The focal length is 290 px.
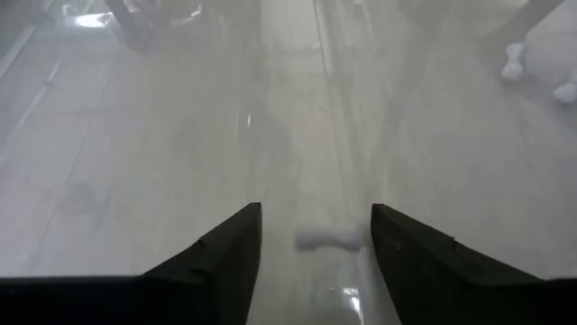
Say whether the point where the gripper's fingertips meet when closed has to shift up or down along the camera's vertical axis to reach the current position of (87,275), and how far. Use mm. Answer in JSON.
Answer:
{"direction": "down", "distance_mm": 21}

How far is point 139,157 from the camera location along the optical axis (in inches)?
5.25

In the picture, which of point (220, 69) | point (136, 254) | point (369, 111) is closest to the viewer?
point (136, 254)

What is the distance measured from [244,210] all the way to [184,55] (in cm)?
11.9

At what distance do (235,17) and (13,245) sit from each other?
0.541ft

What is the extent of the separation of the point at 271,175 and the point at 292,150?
0.015 metres

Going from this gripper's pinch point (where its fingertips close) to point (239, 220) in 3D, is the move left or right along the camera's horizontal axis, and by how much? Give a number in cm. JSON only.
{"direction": "left", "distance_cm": 2.6}

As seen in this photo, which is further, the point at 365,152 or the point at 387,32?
the point at 387,32

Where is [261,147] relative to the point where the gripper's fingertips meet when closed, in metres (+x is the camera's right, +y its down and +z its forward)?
(-0.024, -0.027, 0.023)

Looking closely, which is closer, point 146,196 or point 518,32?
point 146,196

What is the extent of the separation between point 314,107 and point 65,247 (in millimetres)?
120

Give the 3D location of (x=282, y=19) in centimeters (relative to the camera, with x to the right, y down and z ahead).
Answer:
(-0.5, -9.3, 18.5)

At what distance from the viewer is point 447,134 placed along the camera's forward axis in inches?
5.15

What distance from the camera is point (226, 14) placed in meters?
0.191

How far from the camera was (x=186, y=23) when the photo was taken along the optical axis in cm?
18.8

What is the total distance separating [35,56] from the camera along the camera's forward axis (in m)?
0.179

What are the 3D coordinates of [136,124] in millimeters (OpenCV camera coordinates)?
(-77, -20, 144)

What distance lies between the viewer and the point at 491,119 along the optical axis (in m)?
0.134

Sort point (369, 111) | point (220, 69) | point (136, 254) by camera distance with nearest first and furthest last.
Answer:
1. point (136, 254)
2. point (369, 111)
3. point (220, 69)

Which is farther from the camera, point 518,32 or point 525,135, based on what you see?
point 518,32

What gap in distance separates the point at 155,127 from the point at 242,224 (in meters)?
0.086

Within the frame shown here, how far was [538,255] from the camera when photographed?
0.333 ft

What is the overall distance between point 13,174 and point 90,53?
86 millimetres

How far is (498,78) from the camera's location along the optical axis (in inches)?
5.80

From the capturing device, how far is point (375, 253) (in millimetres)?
102

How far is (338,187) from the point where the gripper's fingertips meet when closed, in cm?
1.7

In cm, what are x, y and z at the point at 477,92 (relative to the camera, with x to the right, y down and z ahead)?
(9.2, -3.6, 14.3)
